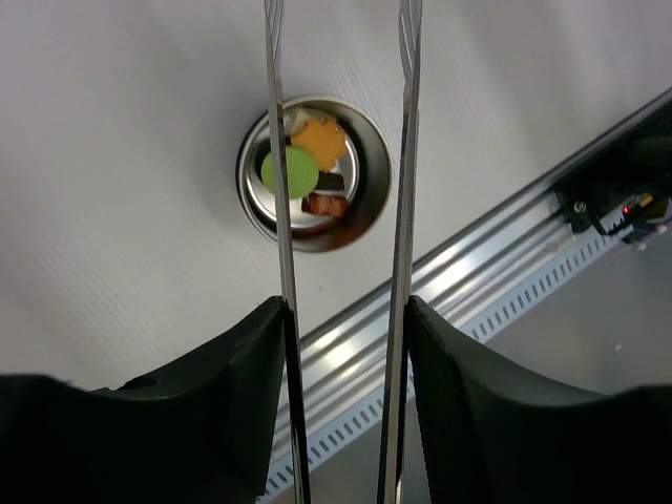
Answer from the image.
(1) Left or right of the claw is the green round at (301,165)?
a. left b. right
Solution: a
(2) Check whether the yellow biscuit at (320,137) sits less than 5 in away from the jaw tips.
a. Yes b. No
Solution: b
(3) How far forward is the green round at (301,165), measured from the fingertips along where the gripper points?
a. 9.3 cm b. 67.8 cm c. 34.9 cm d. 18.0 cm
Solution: d
